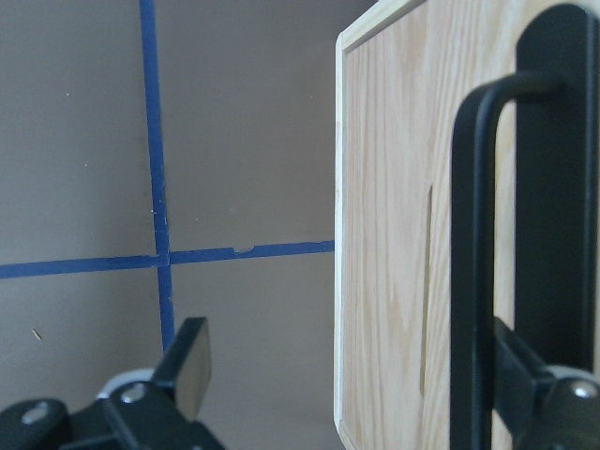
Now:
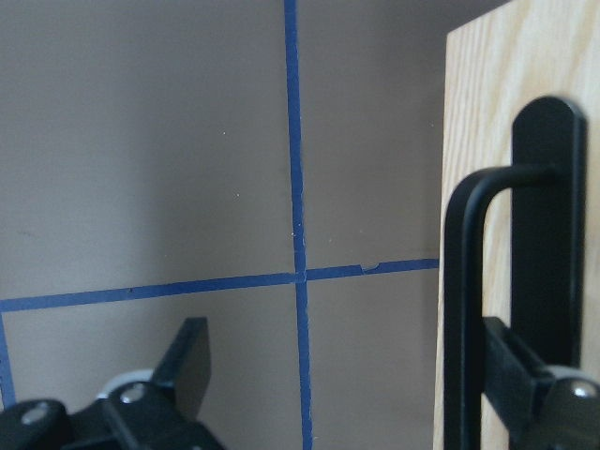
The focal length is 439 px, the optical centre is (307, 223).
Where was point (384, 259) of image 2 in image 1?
[260, 241]
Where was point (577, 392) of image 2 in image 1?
on the gripper
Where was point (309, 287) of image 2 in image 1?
[174, 272]
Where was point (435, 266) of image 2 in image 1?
[319, 250]
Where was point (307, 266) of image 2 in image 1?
[171, 248]
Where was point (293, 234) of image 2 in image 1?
[153, 212]
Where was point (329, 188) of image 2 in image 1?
[194, 162]
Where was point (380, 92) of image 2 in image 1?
[250, 57]
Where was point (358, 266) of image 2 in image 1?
[230, 249]
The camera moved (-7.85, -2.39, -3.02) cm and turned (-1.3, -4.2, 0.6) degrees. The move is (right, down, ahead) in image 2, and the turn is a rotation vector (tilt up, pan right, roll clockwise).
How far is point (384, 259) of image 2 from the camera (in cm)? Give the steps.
Same point in image 1: (260, 241)
Lens distortion: small
Corrected for the turn = (260, 241) rotated by (1.3, 4.2, -0.6) degrees = (293, 231)
Parallax in x = 293 − 384 = -91 px
Pixels from centre = 293 − 307 = -14 px
Depth = (focal length × move right − pixels from centre × move ahead) ÷ parallax = (439 × (-7.85) − (-14) × (-3.02)) ÷ (-91) = (-3446.15 − 42.28) ÷ (-91) = -3488.43 ÷ (-91) = 38.3 cm
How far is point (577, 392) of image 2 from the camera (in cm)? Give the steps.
Same point in image 1: it moves with the camera, so can't triangulate
Depth ≈ 9.8 cm
